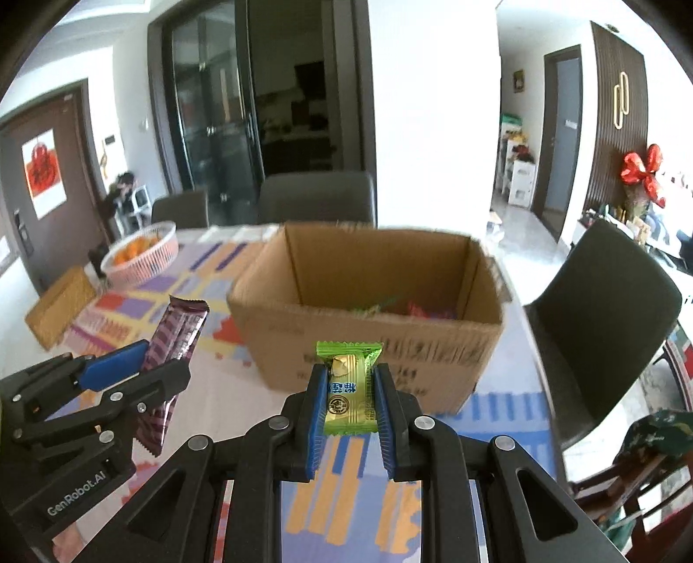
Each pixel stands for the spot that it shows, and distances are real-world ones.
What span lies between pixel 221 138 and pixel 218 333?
5.363 ft

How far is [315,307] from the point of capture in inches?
15.79

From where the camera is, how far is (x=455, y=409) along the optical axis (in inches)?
9.74

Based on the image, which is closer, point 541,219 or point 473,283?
point 473,283

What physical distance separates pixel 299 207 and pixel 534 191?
323.9cm

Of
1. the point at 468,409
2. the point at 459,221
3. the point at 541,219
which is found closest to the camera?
the point at 468,409

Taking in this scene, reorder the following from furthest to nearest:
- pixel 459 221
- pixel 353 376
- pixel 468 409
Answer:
pixel 459 221, pixel 468 409, pixel 353 376

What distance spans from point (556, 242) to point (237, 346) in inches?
116.11

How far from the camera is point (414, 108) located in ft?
3.450

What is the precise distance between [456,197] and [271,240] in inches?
48.29

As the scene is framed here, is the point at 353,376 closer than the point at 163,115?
Yes

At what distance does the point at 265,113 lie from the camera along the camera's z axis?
317.0 cm

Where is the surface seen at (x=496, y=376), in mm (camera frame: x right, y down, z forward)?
(194, 120, 294)

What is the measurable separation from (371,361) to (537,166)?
362.0cm

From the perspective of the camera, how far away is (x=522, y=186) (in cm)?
272.2

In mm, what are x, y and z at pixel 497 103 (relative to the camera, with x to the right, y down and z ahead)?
(696, -850, 916)

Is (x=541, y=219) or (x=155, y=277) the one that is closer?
(x=155, y=277)

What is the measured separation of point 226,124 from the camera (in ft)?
4.637

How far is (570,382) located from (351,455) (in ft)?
2.031

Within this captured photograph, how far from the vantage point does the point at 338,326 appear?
201 mm

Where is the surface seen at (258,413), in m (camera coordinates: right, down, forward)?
(-0.105, 0.155, 0.281)

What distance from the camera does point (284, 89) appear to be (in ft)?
9.536

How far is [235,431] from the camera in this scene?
0.259 m
